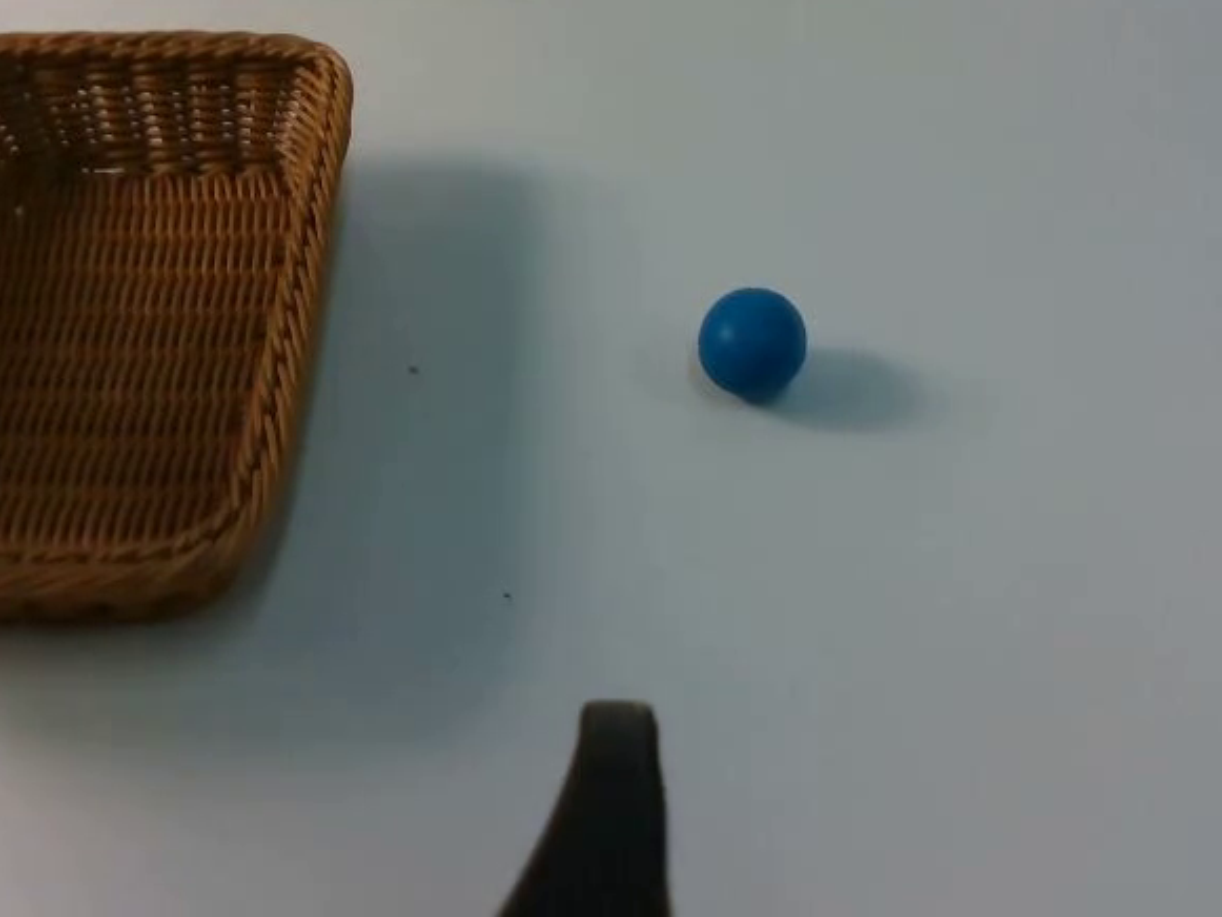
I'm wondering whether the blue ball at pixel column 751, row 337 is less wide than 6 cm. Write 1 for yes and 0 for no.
1
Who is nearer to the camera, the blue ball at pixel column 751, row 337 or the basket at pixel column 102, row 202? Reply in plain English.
The blue ball, it seems.
